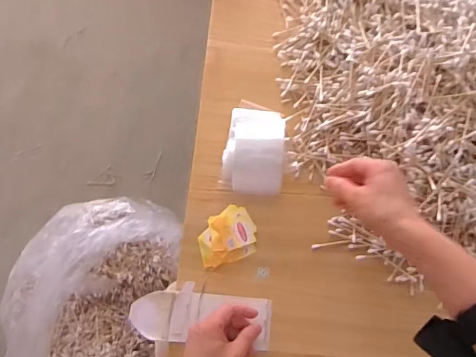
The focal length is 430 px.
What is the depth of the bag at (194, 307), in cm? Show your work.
Opposite edges: (130, 308), (270, 321)
True size ≈ 17.9 cm
Size in pixels = √((270 - 130)² + (321 - 308)²) = 141 px
Distance = focal length · true size / size in pixels = 430 · 17.9 / 141 = 54.6 cm
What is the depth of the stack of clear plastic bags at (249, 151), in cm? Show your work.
Opposite edges: (252, 109), (252, 195)
True size ≈ 11.6 cm
Size in pixels = 195 - 109 = 86 px
Distance = focal length · true size / size in pixels = 430 · 11.6 / 86 = 58.0 cm
